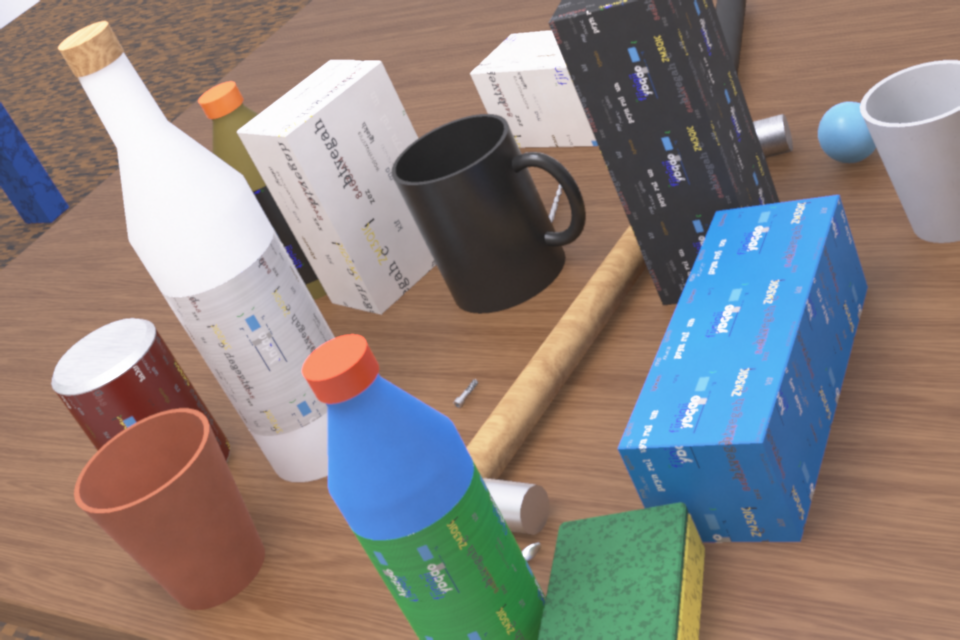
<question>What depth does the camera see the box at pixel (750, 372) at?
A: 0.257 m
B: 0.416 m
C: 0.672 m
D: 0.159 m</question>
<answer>C</answer>
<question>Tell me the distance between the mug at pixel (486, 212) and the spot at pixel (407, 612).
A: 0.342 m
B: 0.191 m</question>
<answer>A</answer>
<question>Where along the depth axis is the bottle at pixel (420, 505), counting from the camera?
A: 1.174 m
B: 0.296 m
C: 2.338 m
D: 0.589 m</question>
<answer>D</answer>
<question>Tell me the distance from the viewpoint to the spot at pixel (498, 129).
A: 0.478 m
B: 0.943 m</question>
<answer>B</answer>
